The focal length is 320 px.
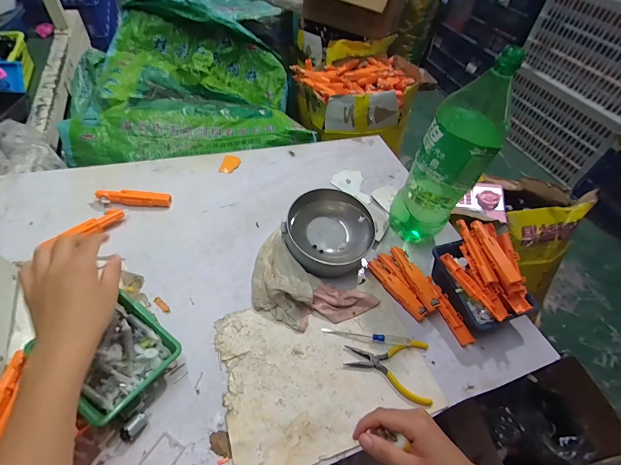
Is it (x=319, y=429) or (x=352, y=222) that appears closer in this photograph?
(x=319, y=429)

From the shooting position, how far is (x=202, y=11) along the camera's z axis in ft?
2.826

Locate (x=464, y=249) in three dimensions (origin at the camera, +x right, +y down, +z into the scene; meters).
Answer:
(0.246, 0.028, 0.514)

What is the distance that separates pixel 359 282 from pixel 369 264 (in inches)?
1.43

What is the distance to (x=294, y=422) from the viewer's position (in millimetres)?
390

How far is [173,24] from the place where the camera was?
2.915 ft

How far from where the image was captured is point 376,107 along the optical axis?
0.870 meters

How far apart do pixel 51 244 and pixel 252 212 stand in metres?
0.319

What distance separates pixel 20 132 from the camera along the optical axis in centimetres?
63.5

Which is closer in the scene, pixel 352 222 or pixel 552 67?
pixel 352 222

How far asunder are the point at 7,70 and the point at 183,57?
39.8cm

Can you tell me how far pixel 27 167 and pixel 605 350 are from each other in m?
1.785

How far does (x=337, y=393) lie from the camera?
419mm

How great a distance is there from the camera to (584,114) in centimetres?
137.9

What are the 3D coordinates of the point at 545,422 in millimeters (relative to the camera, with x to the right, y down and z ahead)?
(610, 495, 836)

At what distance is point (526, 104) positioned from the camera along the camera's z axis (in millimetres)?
1635

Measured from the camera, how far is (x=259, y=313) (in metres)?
0.476

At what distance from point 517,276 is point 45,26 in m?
1.399

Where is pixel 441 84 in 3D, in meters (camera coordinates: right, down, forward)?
(0.888, -1.004, 2.176)

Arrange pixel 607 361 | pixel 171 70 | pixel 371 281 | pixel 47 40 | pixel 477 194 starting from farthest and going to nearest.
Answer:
1. pixel 607 361
2. pixel 47 40
3. pixel 171 70
4. pixel 477 194
5. pixel 371 281

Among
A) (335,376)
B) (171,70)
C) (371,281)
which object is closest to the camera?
(335,376)

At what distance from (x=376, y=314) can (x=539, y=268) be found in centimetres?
39.1

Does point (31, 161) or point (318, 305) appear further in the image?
point (31, 161)
